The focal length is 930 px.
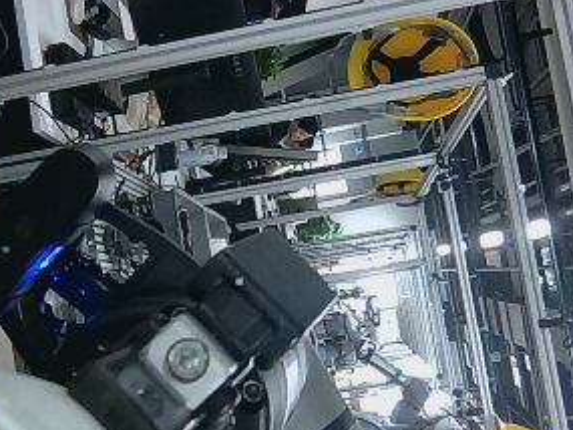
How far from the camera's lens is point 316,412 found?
15.41 inches

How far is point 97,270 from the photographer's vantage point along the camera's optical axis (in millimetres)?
300

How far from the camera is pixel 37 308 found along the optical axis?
0.298 meters

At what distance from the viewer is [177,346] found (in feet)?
0.640

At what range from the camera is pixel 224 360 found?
0.199m

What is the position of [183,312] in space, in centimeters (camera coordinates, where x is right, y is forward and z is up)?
(-2.2, 20.2, -2.1)

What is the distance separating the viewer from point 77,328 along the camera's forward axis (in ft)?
0.941

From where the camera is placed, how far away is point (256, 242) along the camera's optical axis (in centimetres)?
22.9

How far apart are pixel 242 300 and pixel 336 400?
0.686 feet

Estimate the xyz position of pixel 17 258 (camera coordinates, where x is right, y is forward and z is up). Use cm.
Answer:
(-8.7, 29.7, -1.4)

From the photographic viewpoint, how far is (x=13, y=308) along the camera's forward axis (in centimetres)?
29.9

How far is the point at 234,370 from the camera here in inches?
7.98

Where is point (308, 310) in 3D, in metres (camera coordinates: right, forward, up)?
(0.005, 0.219, -0.022)
